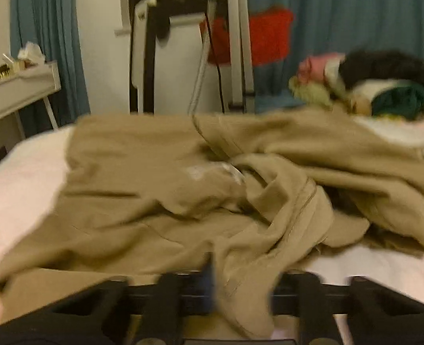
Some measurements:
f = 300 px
How far does the camera sit from the surface at (x=56, y=73)? (in metres) Use a full sentence.
Answer: Measured from the camera, the surface at (x=56, y=73) is 1.48 m away.
Is the metal stand seen at (x=232, y=43) less than 1.3 m out from the lens? Yes or no?
Answer: Yes.
What depth does the camera see the crumpled tan garment seen at (x=220, y=190) at? (in metres) Use a full sentence.
Answer: In camera coordinates, the crumpled tan garment seen at (x=220, y=190) has a depth of 0.20 m.
